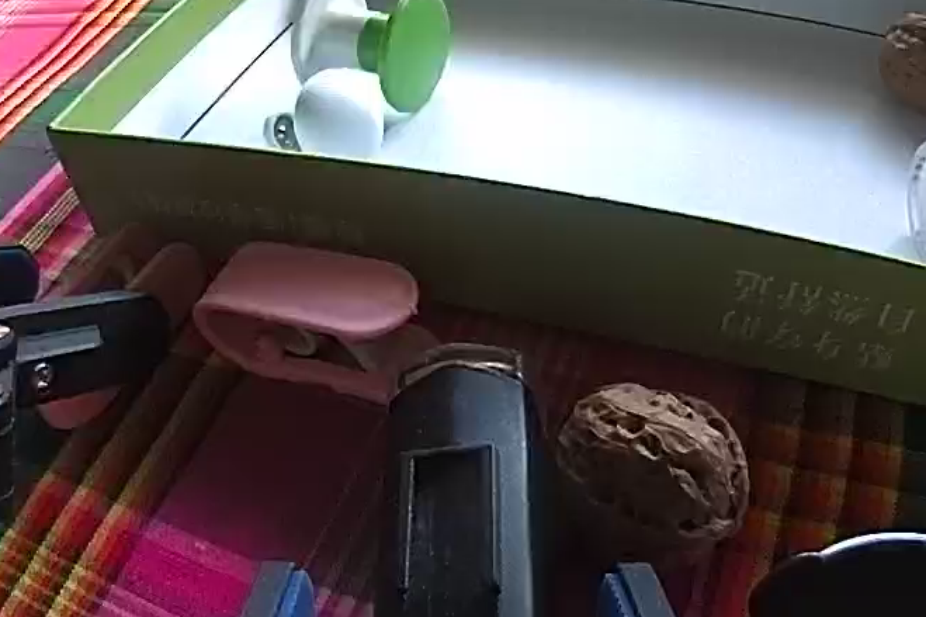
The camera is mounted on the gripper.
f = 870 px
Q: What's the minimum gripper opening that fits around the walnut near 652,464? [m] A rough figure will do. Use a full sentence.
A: The width across the walnut near 652,464 works out to 0.03 m.
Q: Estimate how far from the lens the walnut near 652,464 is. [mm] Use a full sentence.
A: The walnut near 652,464 has a depth from the camera of 121 mm.
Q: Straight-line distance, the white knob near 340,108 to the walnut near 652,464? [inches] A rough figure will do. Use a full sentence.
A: The distance from the white knob near 340,108 to the walnut near 652,464 is 5 in.
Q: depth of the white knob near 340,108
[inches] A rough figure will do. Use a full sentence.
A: The white knob near 340,108 appears at a camera distance of 8 in.
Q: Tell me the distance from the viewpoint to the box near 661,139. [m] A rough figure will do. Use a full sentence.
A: The box near 661,139 appears at a camera distance of 0.21 m.
